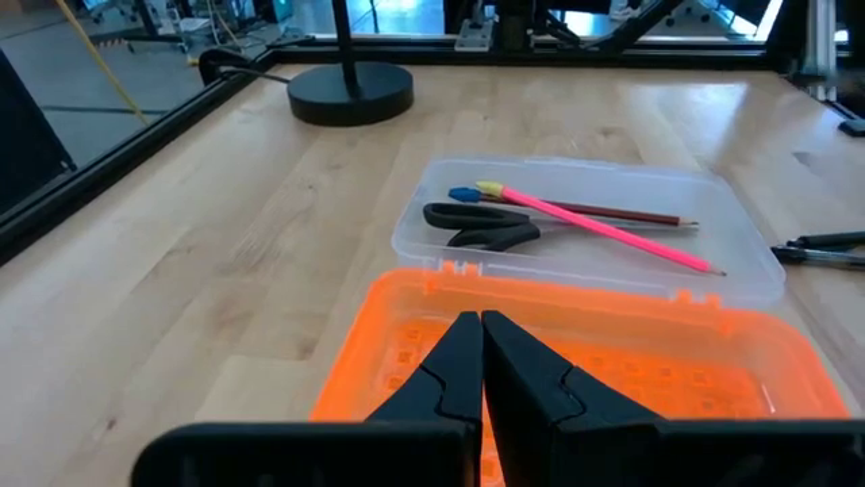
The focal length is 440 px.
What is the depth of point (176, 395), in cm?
22.8
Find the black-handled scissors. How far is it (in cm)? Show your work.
Pixel: (496, 229)
Edge pixels: (427, 222), (539, 234)
Apparent size = √((539 − 427)² + (234 − 222)²) = 113 px
Actual size ≈ 7.8 cm
Distance from the camera = focal length × actual size / apparent size = 440 × 7.8 / 113 = 30.4 cm
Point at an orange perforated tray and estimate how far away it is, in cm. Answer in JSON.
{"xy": [704, 360], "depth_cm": 22.7}
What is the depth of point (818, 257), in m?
0.286
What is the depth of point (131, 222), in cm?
35.5
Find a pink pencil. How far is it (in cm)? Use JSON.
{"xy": [491, 188], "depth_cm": 33.2}
